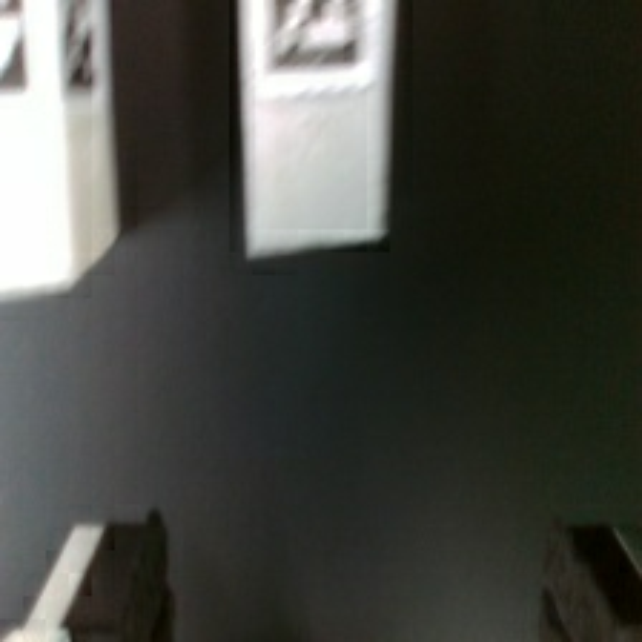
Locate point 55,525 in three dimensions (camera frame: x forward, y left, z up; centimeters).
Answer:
(13.2, 7.8, -3.4)

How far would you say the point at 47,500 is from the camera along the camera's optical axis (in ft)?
0.428

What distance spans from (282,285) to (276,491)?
0.037 m

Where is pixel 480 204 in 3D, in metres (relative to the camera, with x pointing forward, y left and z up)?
(0.135, -0.046, 0.019)

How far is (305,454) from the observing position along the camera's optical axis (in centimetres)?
13.9

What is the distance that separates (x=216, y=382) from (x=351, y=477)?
0.147 feet

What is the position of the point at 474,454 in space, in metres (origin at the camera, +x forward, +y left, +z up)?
(0.147, -0.048, -0.025)

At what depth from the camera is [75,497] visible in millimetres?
131

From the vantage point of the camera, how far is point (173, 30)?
0.117m

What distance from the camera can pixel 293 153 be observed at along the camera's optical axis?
0.106 metres

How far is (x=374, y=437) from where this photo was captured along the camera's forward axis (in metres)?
0.141

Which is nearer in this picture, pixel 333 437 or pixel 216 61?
pixel 216 61

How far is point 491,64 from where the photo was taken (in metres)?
0.130

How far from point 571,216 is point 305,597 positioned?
4.21 inches

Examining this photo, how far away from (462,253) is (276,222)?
60 millimetres

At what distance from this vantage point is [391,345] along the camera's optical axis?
5.42 inches

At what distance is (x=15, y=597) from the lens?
13.3 centimetres

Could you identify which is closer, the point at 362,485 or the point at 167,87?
the point at 167,87

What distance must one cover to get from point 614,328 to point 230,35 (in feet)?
0.423
